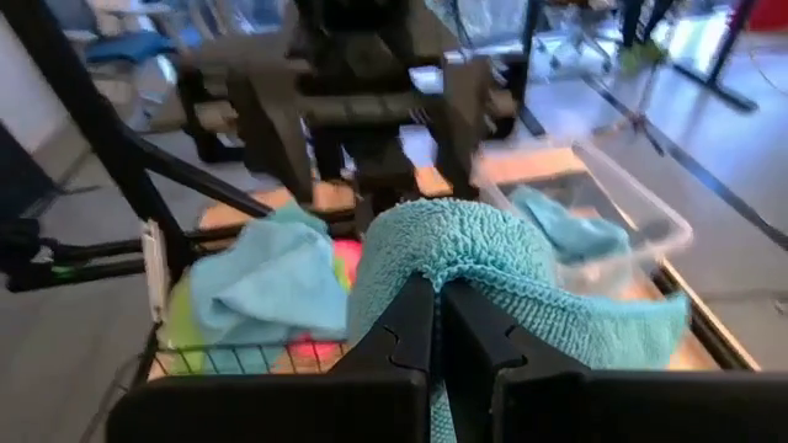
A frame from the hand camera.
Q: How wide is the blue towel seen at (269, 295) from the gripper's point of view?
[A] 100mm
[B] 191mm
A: [B]
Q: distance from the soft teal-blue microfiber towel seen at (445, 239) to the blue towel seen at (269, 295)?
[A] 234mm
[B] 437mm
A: [B]
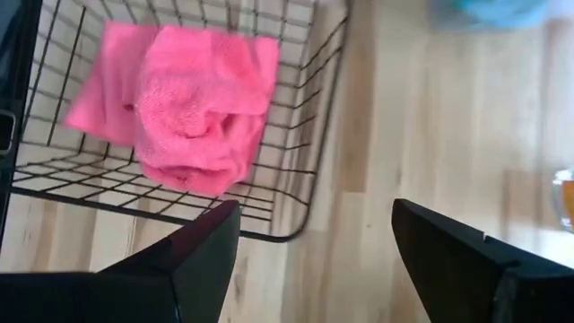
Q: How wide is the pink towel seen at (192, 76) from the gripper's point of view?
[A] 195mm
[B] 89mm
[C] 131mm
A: [A]
